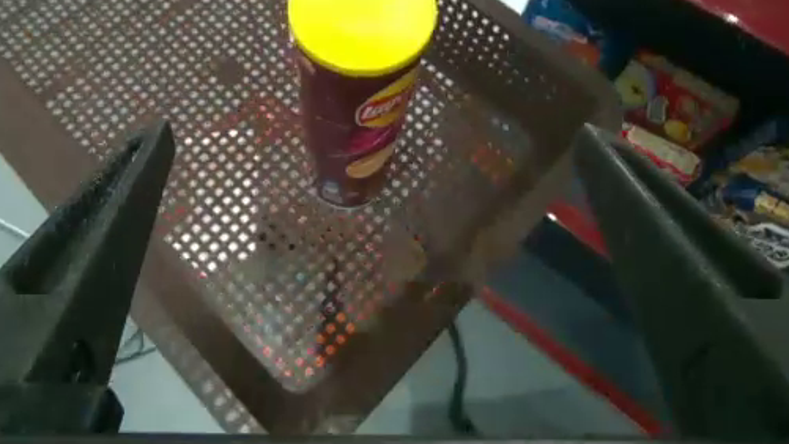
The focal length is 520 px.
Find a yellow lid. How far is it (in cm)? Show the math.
Pixel: (361, 10)
Edge pixels: (288, 14), (437, 14)
Apparent span = 437 − 288 = 149 px
True span ≈ 7.2 cm
Distance = focal length × true span ÷ apparent span = 520 × 7.2 ÷ 149 = 25.1 cm
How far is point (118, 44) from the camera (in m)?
0.484
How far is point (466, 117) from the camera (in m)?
0.444
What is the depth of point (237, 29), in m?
0.486
